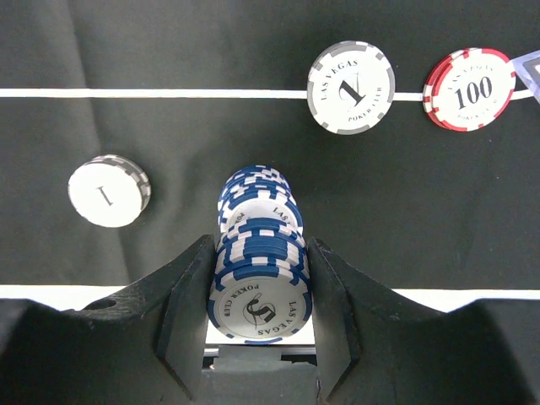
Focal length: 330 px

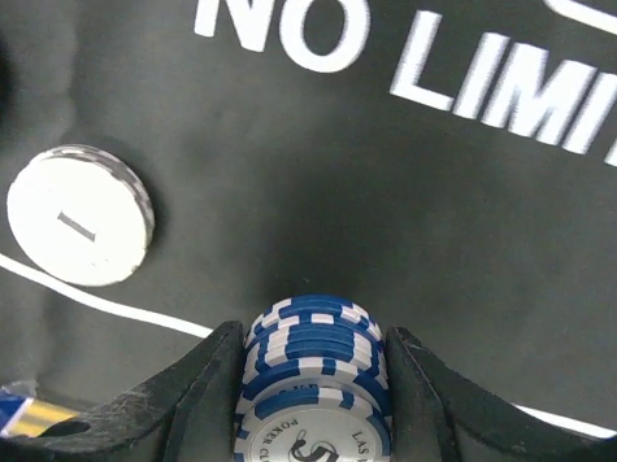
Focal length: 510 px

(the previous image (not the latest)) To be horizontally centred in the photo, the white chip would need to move right.
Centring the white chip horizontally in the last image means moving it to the right.
